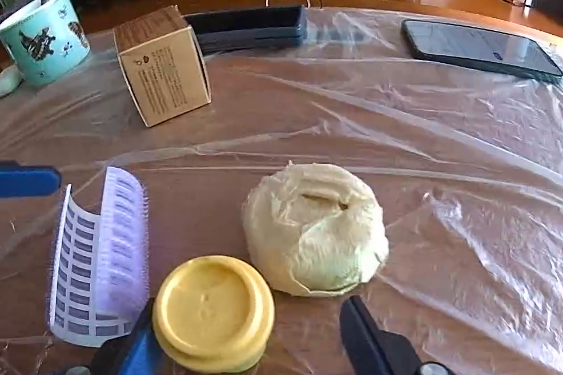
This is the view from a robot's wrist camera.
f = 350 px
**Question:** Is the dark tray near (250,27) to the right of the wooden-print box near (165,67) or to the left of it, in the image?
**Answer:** right

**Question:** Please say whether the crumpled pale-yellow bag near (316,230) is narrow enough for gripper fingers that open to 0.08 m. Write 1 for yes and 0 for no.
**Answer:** 1

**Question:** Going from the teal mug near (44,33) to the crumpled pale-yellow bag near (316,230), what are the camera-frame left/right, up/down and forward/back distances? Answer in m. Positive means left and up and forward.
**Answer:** [-0.222, -0.182, -0.135]

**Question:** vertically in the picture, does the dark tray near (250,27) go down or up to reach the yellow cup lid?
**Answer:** down

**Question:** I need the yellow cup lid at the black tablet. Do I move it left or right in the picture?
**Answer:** right

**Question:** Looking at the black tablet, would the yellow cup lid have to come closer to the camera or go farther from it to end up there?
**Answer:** farther

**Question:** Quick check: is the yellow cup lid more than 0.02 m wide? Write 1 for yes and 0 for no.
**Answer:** 1

